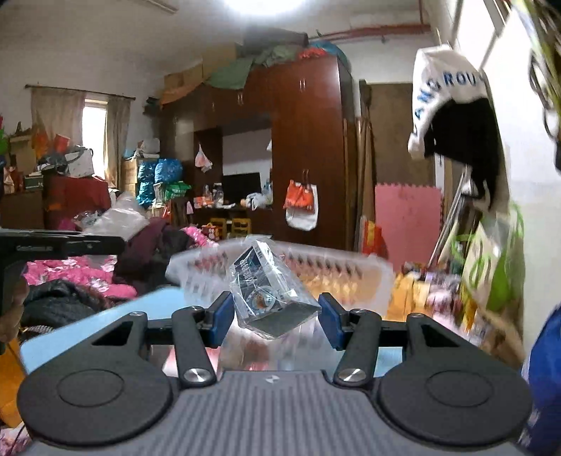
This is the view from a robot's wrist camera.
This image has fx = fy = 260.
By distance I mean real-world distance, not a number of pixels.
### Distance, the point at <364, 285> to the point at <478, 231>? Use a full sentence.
distance from the point at <364, 285> to the point at <478, 231> is roughly 0.74 m

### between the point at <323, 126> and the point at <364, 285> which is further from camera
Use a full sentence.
Of the pair the point at <323, 126> and the point at <364, 285>, the one farther out is the point at <323, 126>.

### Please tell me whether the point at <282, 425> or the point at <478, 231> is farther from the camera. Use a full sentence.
Between the point at <478, 231> and the point at <282, 425>, the one that lies farther from the camera is the point at <478, 231>.

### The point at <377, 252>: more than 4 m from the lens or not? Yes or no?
no

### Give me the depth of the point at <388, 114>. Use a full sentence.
The distance from the camera to the point at <388, 114> is 2.50 m.

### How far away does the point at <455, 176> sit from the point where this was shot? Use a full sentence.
The point at <455, 176> sits 2.17 m from the camera.

